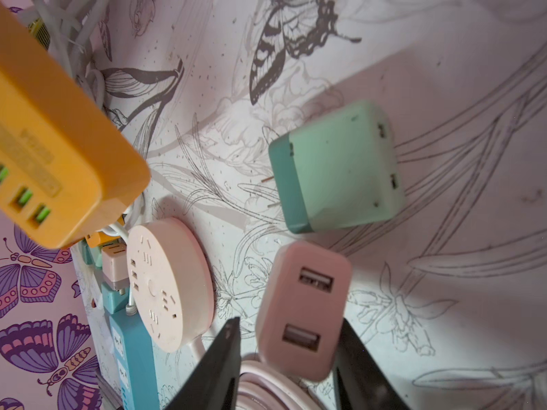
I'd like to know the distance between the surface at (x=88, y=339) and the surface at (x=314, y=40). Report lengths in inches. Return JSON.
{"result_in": 35.1}
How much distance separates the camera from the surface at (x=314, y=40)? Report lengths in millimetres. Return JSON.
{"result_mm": 106}
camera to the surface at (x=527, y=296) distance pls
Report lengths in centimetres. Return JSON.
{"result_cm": 7.3}
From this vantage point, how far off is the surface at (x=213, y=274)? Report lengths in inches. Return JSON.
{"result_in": 7.7}
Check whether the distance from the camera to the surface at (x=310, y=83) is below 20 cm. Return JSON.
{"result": true}
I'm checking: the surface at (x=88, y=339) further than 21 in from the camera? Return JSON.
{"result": true}
